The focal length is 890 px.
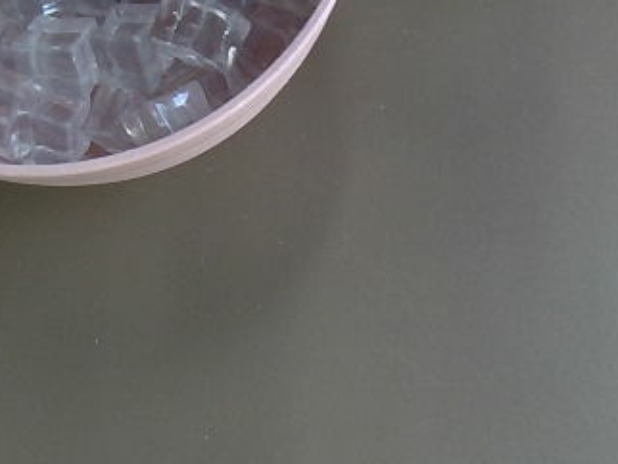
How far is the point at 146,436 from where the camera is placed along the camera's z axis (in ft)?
1.117

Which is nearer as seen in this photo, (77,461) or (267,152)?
(77,461)

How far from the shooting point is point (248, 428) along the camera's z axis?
340 mm

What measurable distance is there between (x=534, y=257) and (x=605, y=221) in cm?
3.2

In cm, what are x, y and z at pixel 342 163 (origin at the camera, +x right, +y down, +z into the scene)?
(1.4, -2.7, 36.2)

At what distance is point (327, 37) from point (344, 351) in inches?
5.12

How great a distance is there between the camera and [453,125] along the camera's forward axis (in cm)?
36.4

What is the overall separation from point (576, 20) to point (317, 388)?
185 mm

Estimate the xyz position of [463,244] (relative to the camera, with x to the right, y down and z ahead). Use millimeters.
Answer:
(62, 5, 354)

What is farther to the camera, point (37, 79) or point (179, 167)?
point (179, 167)

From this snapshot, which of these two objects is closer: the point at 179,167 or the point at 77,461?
the point at 77,461

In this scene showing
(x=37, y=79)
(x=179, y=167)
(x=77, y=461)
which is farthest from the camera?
(x=179, y=167)

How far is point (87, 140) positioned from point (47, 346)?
8.9 centimetres

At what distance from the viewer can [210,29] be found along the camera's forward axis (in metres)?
0.309

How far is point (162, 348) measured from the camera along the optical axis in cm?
34.8

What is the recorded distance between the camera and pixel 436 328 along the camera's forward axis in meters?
0.347

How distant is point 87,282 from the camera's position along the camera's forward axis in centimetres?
35.4

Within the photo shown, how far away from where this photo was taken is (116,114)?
0.307m

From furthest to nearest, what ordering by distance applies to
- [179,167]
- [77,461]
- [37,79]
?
1. [179,167]
2. [77,461]
3. [37,79]

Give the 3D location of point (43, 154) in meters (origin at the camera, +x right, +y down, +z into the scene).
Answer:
(-0.093, -0.027, 0.316)

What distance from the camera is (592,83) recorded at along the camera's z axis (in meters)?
0.367

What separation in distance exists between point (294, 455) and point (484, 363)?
0.083m
